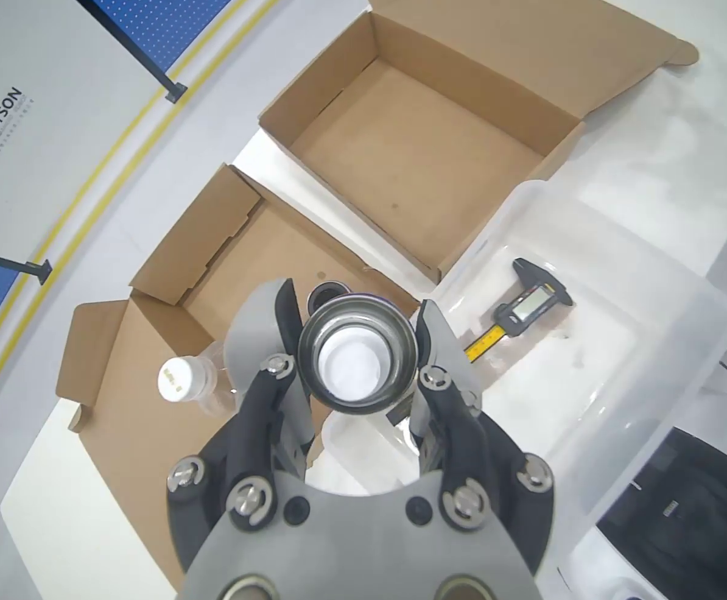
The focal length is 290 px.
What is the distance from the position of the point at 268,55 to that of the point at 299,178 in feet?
5.87

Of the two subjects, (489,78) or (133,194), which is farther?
(133,194)

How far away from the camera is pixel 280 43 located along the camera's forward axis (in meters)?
1.63

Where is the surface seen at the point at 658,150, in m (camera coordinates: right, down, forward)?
(0.344, -0.175, 0.318)

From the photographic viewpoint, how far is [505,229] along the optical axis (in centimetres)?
31.7

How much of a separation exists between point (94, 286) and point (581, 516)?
223.3cm

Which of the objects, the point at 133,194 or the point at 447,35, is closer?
the point at 447,35

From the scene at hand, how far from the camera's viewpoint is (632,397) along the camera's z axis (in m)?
0.28

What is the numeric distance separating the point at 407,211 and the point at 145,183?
6.390ft

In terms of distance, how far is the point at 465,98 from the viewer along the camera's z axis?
37.0cm

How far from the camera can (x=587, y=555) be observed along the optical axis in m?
0.26

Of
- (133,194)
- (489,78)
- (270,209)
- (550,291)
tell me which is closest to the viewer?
(550,291)

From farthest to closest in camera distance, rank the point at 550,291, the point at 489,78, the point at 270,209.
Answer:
the point at 270,209 > the point at 489,78 > the point at 550,291

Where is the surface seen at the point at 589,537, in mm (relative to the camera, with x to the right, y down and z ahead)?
(223, 233, 262)

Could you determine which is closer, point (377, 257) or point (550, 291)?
point (550, 291)

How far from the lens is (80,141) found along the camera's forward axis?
158.7cm

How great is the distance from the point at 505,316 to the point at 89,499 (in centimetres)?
64.8

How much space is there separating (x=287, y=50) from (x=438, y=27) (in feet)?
5.70

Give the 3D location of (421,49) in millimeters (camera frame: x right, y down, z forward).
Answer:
(73, -319, 362)

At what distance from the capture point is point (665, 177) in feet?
1.02

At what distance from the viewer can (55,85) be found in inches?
53.24

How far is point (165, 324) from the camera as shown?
1.208 ft

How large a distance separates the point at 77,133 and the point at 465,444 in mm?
2472
